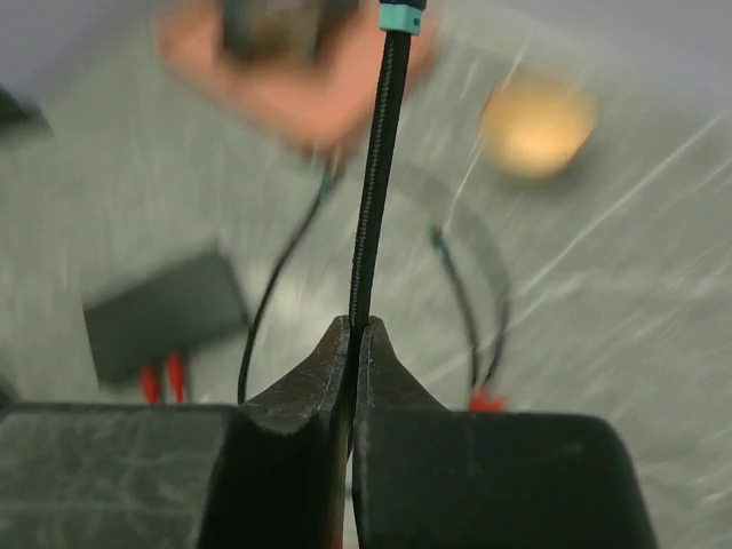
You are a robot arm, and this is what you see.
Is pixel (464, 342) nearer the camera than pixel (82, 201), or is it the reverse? Pixel (464, 342).
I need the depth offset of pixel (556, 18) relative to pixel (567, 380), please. Approximately 12.2 cm.
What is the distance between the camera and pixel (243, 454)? Approximately 3.7 cm.
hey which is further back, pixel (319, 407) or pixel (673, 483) Pixel (673, 483).
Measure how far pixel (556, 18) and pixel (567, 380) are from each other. Approximately 43.8 cm.
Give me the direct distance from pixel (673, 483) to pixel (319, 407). Approximately 44.3 cm.
